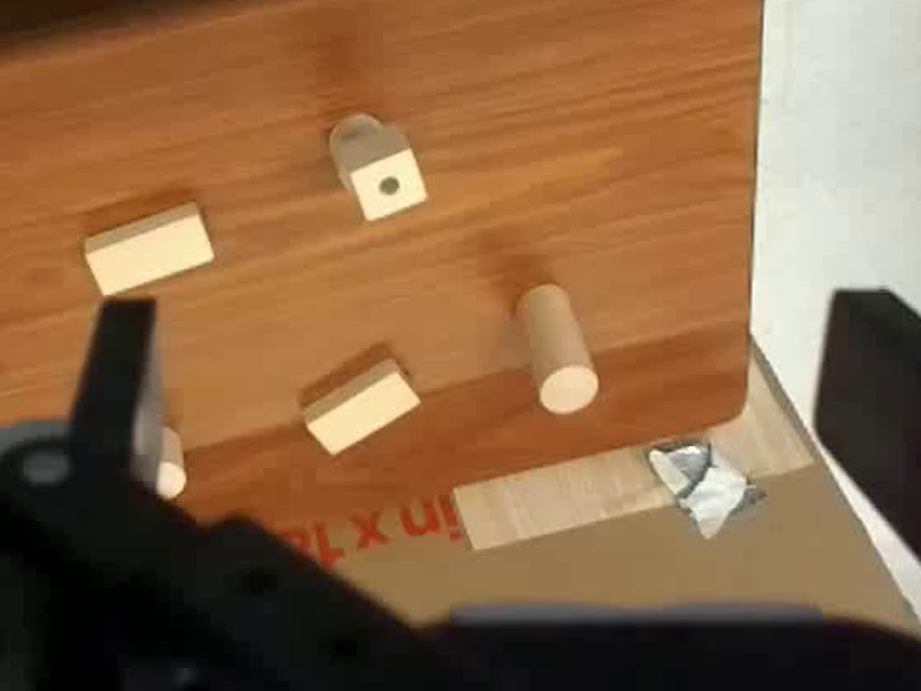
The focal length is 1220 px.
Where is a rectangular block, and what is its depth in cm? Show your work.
Position in the image: (145, 248)
Endpoints: (90, 269), (206, 230)
Span in the image = √((206 - 90)² + (269 - 230)²) = 122 px
Physical span ≈ 6.1 cm
Distance = focal length · physical span / span in the image = 1220 · 6.1 / 122 = 61.0 cm
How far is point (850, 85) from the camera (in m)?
1.567
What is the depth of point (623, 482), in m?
0.791
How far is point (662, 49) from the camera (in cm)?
60.4
